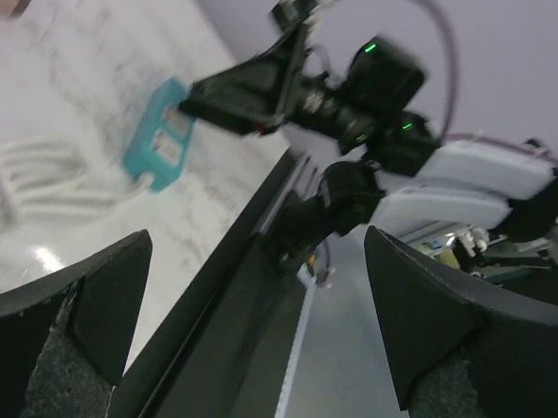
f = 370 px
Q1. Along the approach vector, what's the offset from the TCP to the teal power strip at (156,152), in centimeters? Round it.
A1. It's 18 cm.

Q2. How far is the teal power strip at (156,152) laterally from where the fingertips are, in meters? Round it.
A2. Looks like 0.10 m to the left.

